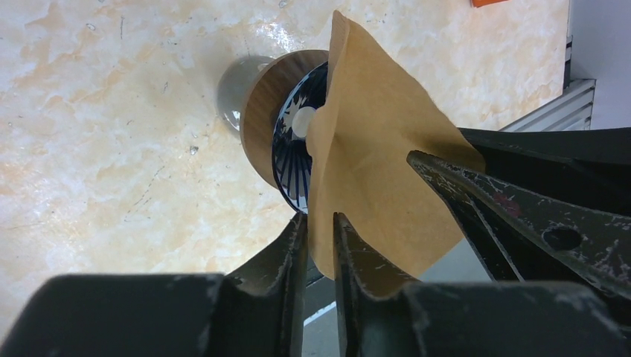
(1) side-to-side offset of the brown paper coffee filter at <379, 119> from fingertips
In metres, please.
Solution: Right 0.027 m
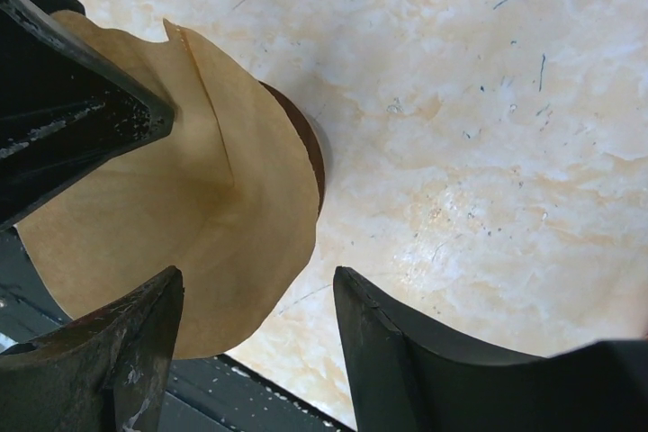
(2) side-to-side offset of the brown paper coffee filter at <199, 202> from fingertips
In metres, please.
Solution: Left 0.026 m
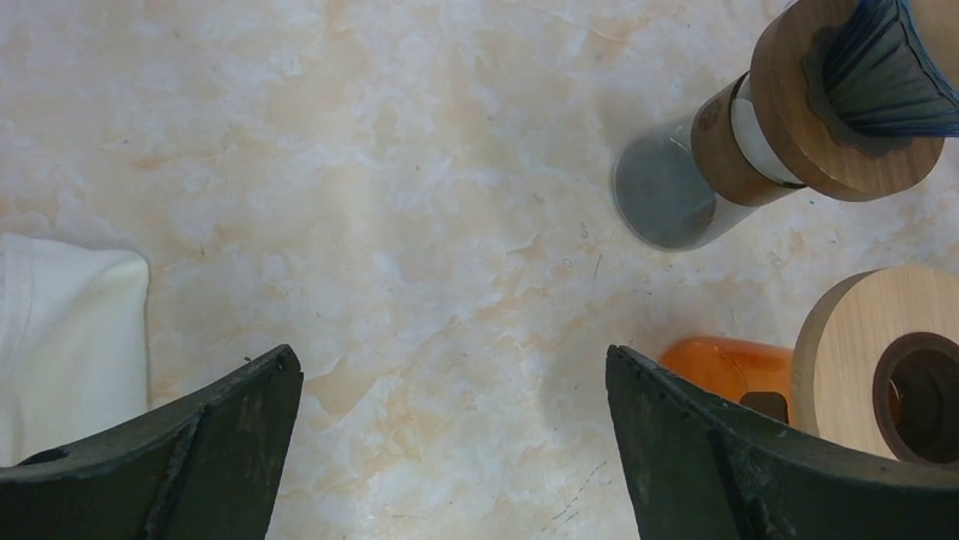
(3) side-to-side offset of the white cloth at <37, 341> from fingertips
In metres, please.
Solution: Left 0.181 m
